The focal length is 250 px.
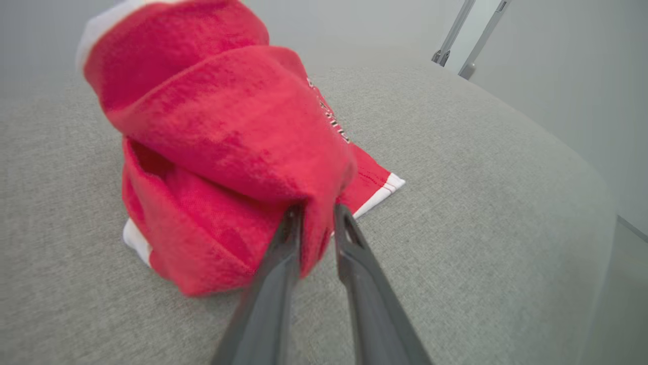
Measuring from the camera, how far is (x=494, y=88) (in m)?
0.93

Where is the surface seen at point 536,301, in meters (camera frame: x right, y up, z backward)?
(0.154, -0.078, -0.174)

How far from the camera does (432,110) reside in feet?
1.02

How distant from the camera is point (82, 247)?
121 millimetres

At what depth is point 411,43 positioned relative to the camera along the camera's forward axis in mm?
926

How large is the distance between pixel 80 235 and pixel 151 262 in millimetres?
45

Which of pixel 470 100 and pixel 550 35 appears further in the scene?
pixel 550 35

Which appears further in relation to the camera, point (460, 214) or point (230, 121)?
point (460, 214)

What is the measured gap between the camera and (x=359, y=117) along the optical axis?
0.26m

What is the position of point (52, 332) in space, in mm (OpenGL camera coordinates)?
(-115, -59, -98)

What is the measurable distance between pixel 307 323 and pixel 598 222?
1.113 ft

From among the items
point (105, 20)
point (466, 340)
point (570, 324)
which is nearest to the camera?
point (105, 20)

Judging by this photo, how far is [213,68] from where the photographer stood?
3.42 inches

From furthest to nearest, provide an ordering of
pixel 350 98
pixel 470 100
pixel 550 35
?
pixel 550 35
pixel 470 100
pixel 350 98

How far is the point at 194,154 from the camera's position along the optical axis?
3.49 inches

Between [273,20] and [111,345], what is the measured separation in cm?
69.7

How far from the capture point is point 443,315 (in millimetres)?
147

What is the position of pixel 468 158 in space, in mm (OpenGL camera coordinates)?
(149, 37, -256)

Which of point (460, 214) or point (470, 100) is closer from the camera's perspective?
point (460, 214)

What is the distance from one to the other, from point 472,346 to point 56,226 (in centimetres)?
24.0

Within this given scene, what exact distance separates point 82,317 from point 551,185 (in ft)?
1.33

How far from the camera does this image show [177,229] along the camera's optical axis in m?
0.09

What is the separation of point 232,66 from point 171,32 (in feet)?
0.08
